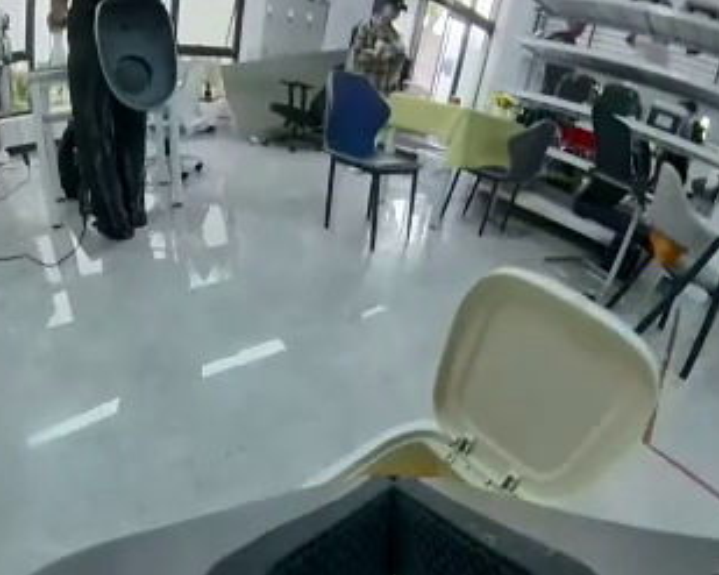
Give the depth of the surface at [673, 373] relative to the camera.
about 121.8 cm
Taking the surface at [138, 296] as the closer one, how much farther is the surface at [620, 210]?
about 53.5 cm
Estimate the extra distance from the camera to the surface at [661, 189] compared with the surface at [166, 399].
about 32.6 cm
Would the surface at [689, 301] be farther from the viewpoint than the surface at [252, 422]?
yes
Any idea how far the surface at [661, 189] is from the surface at [689, 301]?
about 157.5 cm
